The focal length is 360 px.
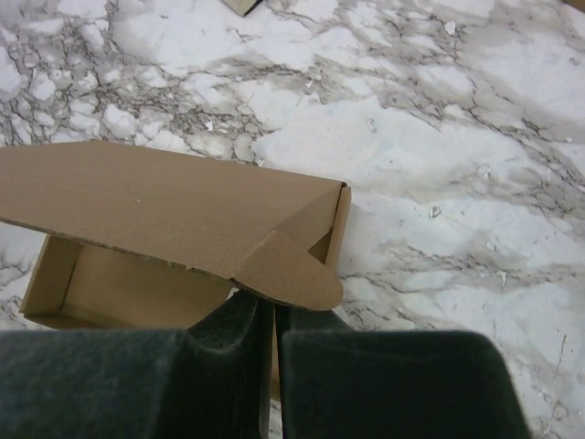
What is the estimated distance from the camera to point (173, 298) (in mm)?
258

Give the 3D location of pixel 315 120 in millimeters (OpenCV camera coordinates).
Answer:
(17, -78, 277)

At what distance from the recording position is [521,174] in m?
0.243

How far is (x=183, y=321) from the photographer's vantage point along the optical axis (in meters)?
0.253

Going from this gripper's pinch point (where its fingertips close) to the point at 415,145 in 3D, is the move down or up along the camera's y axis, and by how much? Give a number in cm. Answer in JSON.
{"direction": "up", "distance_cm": 7.3}

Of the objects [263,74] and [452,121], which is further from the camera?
[263,74]

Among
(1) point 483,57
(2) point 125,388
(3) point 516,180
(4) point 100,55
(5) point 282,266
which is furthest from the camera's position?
(4) point 100,55

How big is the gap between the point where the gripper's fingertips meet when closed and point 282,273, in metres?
0.045

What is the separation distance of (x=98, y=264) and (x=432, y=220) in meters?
0.248

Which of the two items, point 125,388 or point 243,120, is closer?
point 125,388

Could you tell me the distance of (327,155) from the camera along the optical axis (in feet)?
0.881

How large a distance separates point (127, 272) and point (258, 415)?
0.767 feet

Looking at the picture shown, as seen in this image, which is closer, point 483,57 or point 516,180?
point 516,180

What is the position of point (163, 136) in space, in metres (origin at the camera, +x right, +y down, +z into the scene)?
(-0.108, -0.070, 0.295)

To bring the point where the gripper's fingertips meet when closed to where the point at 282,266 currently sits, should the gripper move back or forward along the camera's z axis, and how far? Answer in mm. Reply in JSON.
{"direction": "back", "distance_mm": 42}

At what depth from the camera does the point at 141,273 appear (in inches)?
10.47

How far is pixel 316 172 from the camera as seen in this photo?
0.873ft

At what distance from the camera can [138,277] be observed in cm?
26.6

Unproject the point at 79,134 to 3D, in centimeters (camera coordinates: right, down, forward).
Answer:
(-18.6, -7.5, 30.9)

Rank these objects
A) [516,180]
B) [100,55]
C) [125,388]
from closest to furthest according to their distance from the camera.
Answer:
[125,388] → [516,180] → [100,55]

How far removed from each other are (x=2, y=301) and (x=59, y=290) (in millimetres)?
55

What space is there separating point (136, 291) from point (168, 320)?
0.111 ft

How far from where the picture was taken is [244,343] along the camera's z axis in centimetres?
6.8

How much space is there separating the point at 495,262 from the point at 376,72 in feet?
0.541

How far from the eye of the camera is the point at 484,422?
1.14 inches

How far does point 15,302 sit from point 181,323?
0.463 ft

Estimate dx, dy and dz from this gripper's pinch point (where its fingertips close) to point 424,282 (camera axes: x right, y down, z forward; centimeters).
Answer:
(9.2, 2.2, 8.7)
